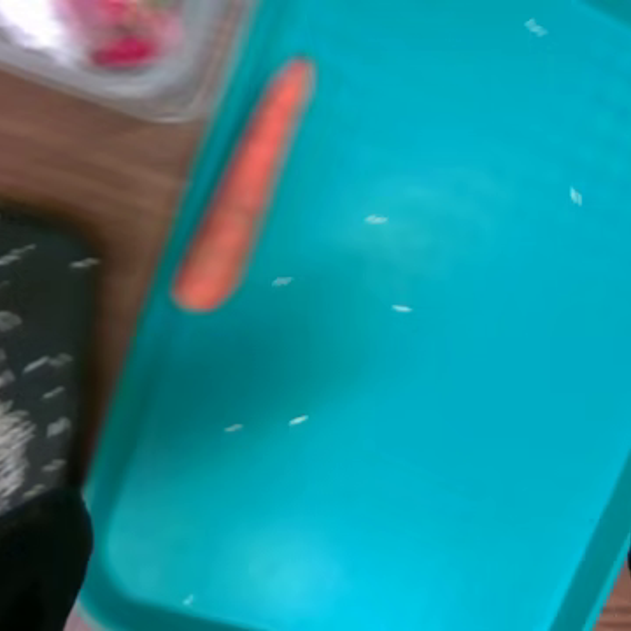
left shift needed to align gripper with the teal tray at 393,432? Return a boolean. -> false
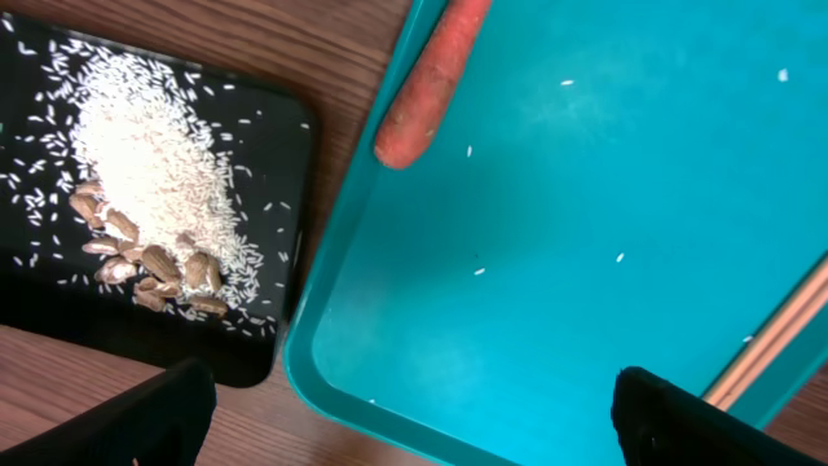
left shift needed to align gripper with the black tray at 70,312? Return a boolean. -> true
